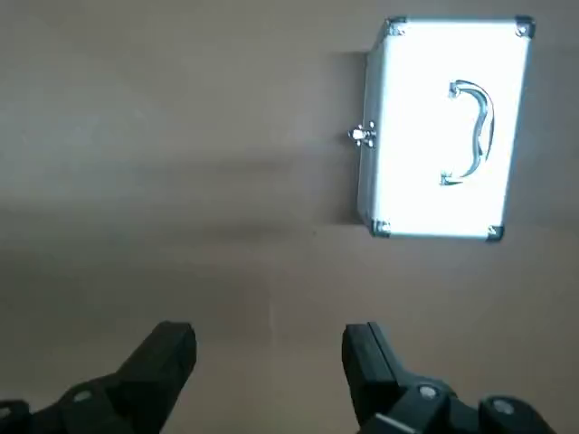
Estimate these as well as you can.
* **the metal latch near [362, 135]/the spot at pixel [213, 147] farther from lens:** the spot at pixel [213, 147]
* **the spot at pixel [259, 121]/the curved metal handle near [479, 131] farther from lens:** the spot at pixel [259, 121]
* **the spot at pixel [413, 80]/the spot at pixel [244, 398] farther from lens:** the spot at pixel [244, 398]
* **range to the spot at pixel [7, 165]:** 59.5 cm
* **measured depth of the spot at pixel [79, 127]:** 57.4 cm
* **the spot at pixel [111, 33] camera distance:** 54.1 cm
